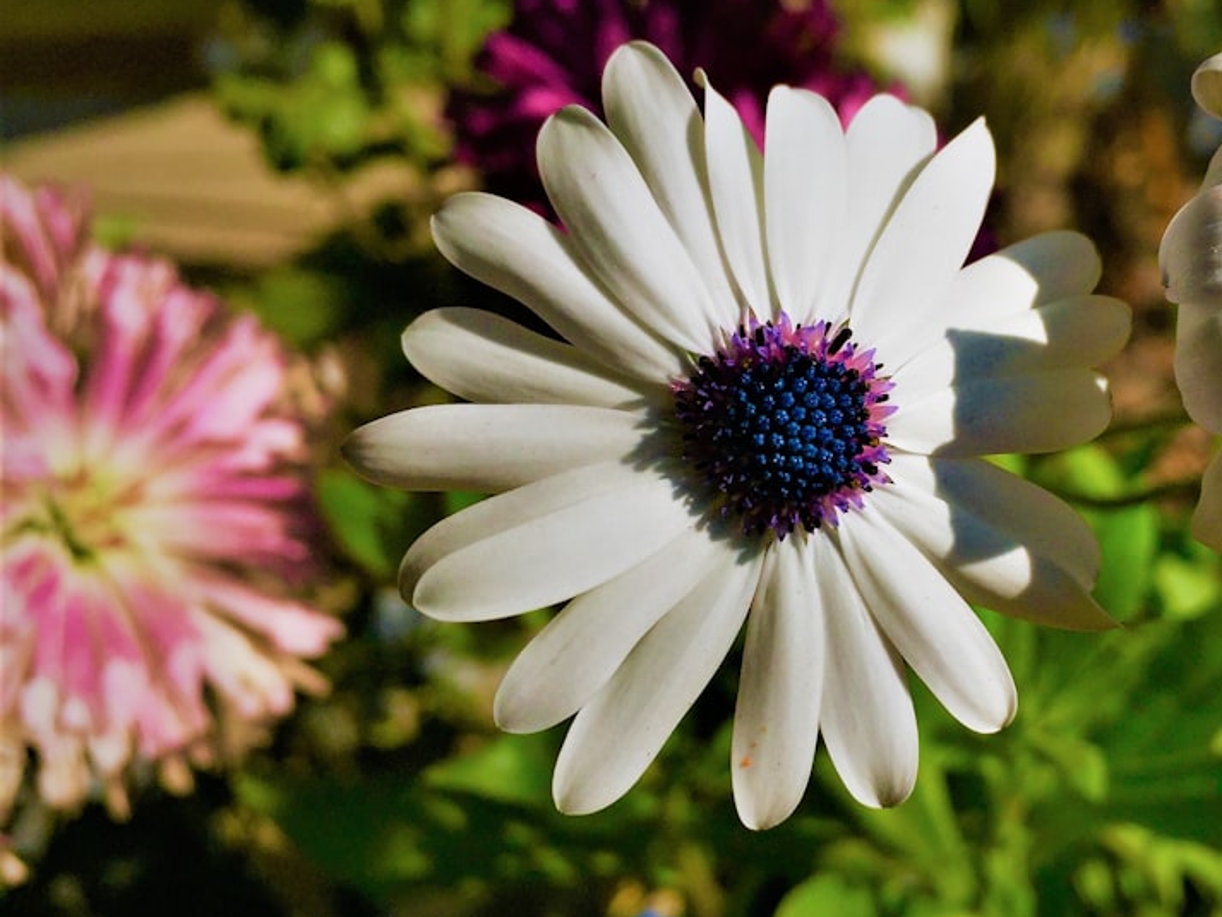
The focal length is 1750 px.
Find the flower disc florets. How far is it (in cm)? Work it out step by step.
Pixel: (785, 425)
Edges: (772, 533), (797, 324)
Size in pixels = sqrt((797 - 772)^2 + (533 - 324)^2) = 210 px
Real size: about 1.7 cm
Distance from the camera = focal length * real size / size in pixels = 1750 * 1.7 / 210 = 14.2 cm
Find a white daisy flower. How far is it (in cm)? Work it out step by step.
Pixel: (751, 434)
Edges: (614, 797), (820, 98)
Size in pixels = sqrt((820 - 614)^2 + (797 - 98)^2) = 729 px
Real size: about 5.6 cm
Distance from the camera = focal length * real size / size in pixels = 1750 * 5.6 / 729 = 13.4 cm
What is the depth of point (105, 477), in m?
0.18
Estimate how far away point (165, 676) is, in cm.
17.4
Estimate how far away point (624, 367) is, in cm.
13.5
